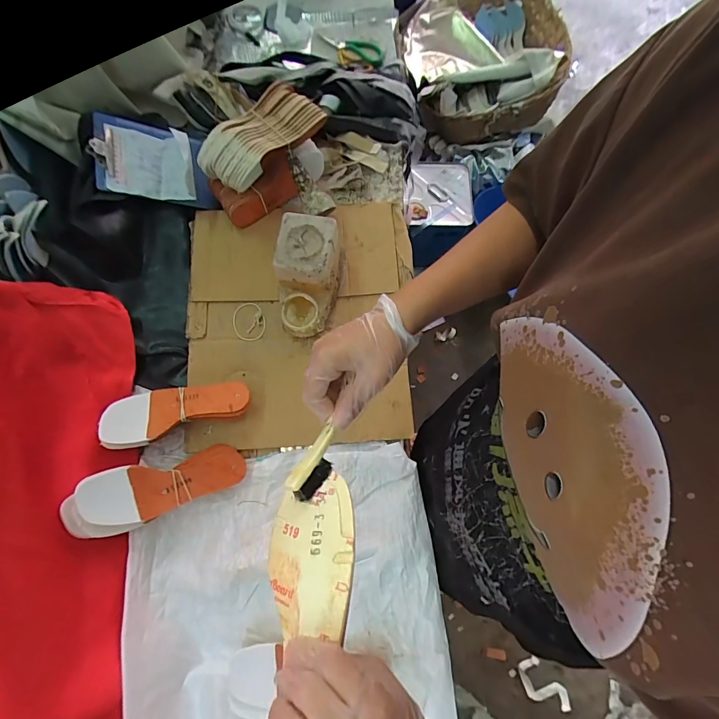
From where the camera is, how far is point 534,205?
0.370 meters

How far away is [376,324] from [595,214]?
185 millimetres

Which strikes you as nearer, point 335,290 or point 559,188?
point 559,188

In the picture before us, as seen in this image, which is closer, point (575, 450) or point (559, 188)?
point (575, 450)

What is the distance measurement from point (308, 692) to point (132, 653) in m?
0.507

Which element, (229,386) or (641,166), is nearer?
(641,166)

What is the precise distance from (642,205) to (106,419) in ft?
2.429

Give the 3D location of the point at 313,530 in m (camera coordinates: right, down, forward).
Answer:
(-0.038, 0.139, 0.312)

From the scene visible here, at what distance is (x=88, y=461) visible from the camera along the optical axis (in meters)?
0.636

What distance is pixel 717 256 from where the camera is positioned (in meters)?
0.170

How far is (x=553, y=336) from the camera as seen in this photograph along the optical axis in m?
0.236

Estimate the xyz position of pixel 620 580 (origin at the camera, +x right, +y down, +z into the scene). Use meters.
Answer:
(0.128, 0.108, 0.188)

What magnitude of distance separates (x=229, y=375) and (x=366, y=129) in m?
0.639

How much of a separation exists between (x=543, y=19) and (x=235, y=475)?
164.6 centimetres

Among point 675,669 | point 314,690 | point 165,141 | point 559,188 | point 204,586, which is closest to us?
point 675,669

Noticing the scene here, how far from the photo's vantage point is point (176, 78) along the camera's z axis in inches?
34.61

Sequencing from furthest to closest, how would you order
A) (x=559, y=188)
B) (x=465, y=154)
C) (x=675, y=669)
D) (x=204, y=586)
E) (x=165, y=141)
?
(x=465, y=154), (x=165, y=141), (x=204, y=586), (x=559, y=188), (x=675, y=669)

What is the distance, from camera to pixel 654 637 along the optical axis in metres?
0.174

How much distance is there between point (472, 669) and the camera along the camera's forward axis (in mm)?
1241

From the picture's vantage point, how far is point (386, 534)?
2.216 feet

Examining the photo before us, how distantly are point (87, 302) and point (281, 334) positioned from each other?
34.4 cm

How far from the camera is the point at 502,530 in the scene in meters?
0.340

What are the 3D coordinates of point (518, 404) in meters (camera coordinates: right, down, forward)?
(0.110, 0.031, 0.265)
